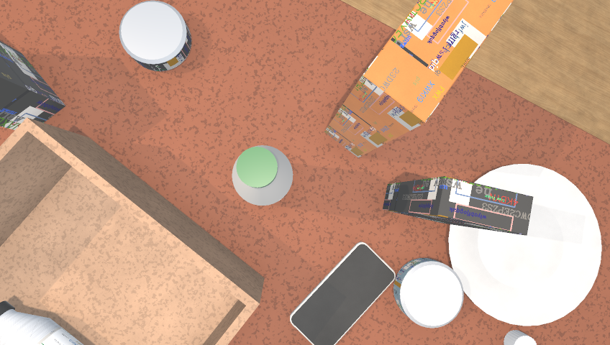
Compute the depth of the plate at (534, 261) in camera coordinates.
509mm.
Is the separation between the bottle at (262, 174) and the camera under 600mm? Yes or no?
Yes.
Answer this for the image: the phone at (342, 296) closer to the camera than the box at (460, 204)? Yes or no?
No.
